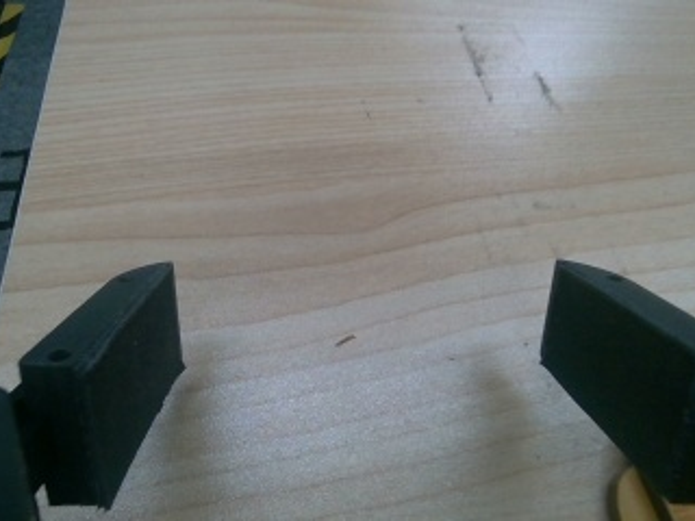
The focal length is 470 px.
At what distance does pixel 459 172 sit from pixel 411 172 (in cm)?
1.5

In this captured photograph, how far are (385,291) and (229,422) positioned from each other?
0.164ft

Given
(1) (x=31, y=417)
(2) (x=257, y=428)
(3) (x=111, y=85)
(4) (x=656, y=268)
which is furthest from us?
(3) (x=111, y=85)

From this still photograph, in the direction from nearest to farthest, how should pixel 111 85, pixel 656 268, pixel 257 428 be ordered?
pixel 257 428 → pixel 656 268 → pixel 111 85

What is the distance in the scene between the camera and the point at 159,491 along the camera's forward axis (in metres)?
0.096

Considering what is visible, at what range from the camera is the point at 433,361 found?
11.5cm

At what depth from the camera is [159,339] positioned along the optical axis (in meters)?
0.081

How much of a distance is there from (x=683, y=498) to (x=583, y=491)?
0.036 meters

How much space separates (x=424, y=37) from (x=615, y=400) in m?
0.146

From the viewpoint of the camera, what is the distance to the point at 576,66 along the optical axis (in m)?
0.176

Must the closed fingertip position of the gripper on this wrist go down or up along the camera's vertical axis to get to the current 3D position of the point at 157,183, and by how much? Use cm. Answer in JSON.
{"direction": "up", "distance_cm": 3.0}

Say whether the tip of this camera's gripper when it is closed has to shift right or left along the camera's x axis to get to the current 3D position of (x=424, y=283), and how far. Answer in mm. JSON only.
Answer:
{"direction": "right", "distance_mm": 19}

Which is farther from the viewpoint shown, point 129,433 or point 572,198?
point 572,198

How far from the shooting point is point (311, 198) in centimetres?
13.7

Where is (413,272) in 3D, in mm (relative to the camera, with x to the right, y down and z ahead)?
(17, 3, 127)

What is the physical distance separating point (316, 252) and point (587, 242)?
0.076m

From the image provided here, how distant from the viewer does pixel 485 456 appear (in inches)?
4.13

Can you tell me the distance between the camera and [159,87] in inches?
6.14

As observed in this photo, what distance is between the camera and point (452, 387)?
11.2 centimetres

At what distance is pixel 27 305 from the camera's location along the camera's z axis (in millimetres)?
114

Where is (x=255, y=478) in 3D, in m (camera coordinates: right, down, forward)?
(-0.020, 0.046, 0.099)

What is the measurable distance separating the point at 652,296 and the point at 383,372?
0.185ft

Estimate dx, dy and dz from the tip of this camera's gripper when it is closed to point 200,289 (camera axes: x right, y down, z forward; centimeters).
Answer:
(-3.9, 0.0, 0.6)

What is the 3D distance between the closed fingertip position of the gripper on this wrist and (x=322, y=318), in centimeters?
1.2

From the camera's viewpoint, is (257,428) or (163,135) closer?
(257,428)

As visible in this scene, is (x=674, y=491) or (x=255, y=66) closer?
(x=674, y=491)

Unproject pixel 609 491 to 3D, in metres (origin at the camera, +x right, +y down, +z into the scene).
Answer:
(0.055, 0.049, 0.103)
